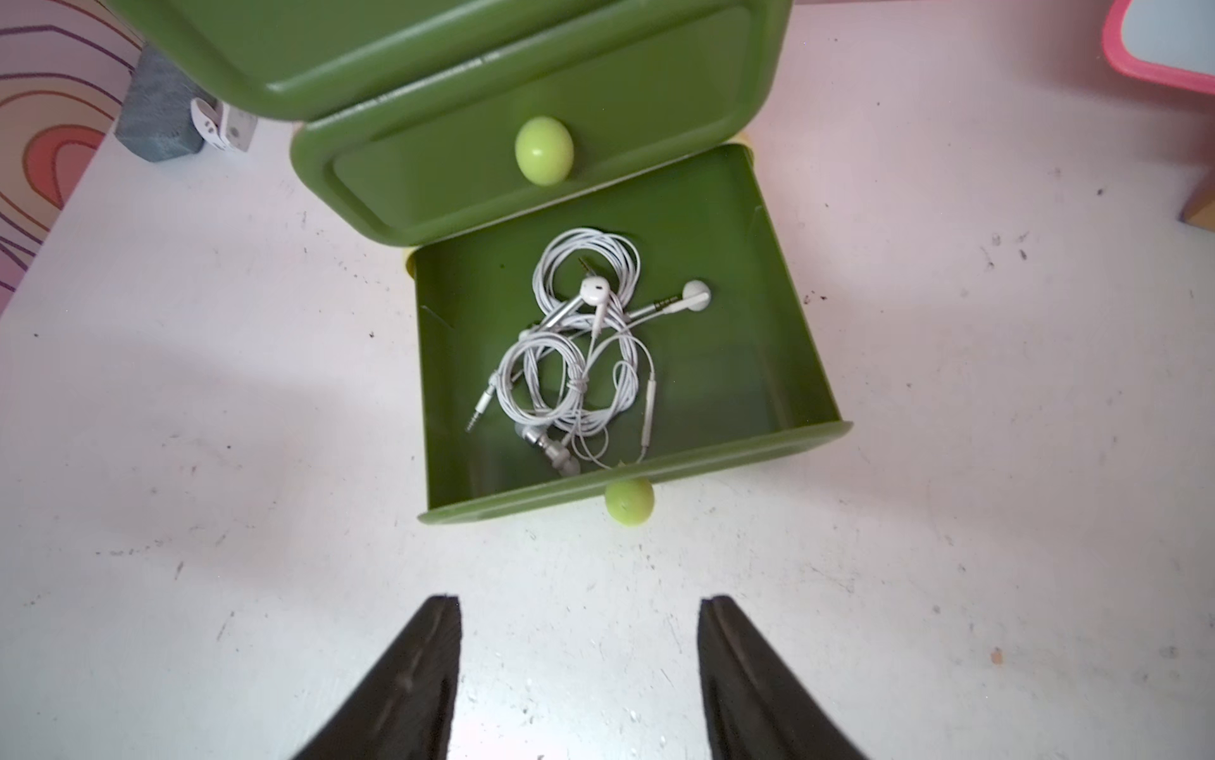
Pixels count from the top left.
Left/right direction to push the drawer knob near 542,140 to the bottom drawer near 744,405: right.
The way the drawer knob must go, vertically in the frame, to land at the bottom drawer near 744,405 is down.
